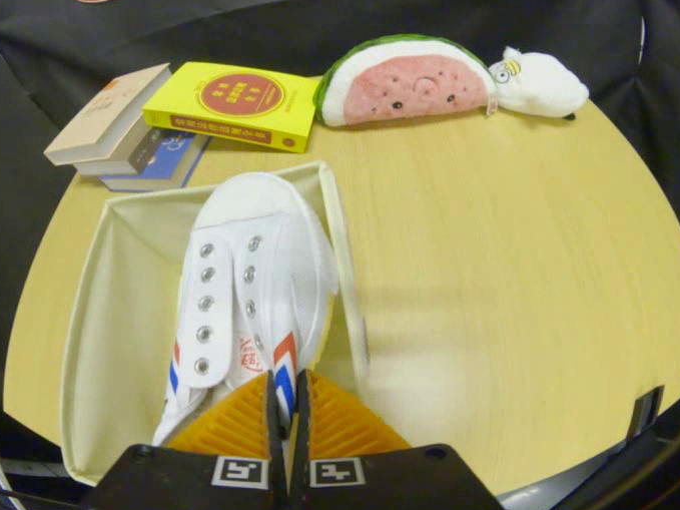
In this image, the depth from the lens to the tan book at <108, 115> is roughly thirty-seven centimetres.
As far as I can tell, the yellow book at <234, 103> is forty-one centimetres from the camera.
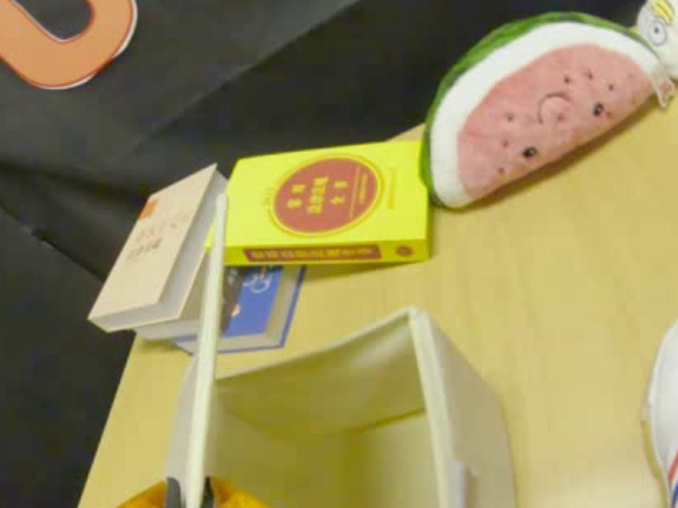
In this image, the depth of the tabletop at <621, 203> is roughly forty-seven centimetres.
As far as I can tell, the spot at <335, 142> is eighty-six centimetres from the camera.
